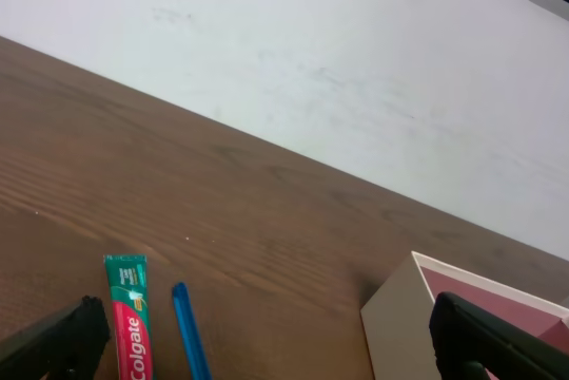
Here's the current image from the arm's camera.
1. State the distance between the gripper fingertips and the Colgate toothpaste tube @ (125, 267).
A: 40.6 cm B: 11.9 cm C: 6.4 cm D: 21.9 cm
D
